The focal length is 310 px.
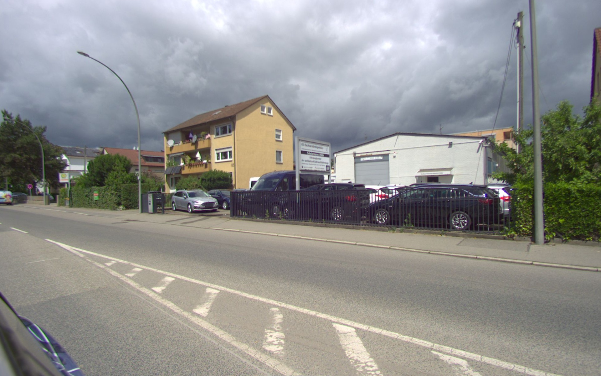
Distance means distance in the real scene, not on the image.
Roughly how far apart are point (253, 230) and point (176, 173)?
30.4 metres

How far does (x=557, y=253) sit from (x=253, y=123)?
104ft

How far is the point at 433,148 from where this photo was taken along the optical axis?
96.1 ft

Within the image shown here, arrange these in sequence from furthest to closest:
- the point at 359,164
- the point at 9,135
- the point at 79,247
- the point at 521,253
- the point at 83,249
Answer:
the point at 9,135
the point at 359,164
the point at 79,247
the point at 83,249
the point at 521,253

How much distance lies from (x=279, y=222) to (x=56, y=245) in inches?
299

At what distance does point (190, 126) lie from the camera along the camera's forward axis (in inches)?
1519

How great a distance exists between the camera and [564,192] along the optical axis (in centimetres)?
767

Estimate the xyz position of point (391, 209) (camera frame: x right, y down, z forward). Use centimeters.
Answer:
(355, 80, 1163)

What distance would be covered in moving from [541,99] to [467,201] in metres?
3.11

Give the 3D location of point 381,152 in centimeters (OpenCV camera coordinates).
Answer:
(892, -351, 3242)

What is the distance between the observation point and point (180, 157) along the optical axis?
4048 centimetres

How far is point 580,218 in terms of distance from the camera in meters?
7.52

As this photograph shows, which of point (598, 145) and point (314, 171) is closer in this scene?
point (598, 145)

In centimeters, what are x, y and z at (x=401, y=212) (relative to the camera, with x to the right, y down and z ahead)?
(351, 82, 1037)

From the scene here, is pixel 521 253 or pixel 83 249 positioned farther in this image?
pixel 83 249

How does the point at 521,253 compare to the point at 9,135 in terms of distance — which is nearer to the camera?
the point at 521,253

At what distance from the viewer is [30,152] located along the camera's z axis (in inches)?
1731

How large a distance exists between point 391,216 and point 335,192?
7.27ft

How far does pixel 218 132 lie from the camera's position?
35699 millimetres

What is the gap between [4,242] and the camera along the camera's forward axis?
9.77m

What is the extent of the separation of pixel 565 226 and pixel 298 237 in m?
7.05

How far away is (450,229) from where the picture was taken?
9494 mm

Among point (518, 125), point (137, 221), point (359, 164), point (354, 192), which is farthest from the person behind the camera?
point (359, 164)
